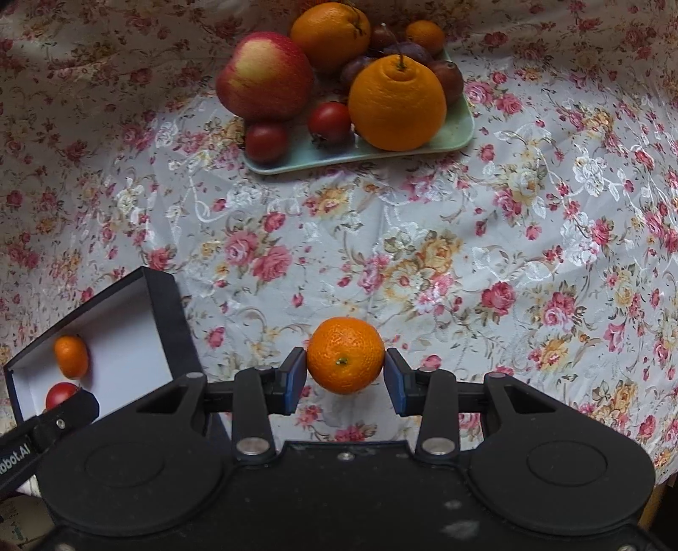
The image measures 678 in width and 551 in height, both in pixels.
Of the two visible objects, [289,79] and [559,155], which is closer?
[289,79]

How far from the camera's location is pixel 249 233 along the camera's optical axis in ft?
0.736

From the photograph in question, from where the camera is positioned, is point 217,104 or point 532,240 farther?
point 217,104

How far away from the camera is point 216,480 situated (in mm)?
44

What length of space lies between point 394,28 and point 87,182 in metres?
0.365

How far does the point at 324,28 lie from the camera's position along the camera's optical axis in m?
0.183

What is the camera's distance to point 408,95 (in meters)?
0.165

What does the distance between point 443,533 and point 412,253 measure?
7.18 inches

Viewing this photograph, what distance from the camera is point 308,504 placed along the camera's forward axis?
42mm

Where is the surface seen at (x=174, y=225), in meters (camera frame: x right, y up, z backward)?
(-0.146, 0.044, -0.236)

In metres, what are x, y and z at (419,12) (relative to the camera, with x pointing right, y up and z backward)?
(0.065, 0.242, -0.205)

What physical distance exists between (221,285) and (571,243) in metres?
0.264

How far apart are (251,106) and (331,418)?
0.223m

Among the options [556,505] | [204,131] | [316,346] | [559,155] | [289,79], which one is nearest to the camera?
[556,505]

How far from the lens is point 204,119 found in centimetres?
25.3

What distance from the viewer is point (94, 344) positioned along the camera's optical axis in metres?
0.222

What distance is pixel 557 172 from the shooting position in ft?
0.669
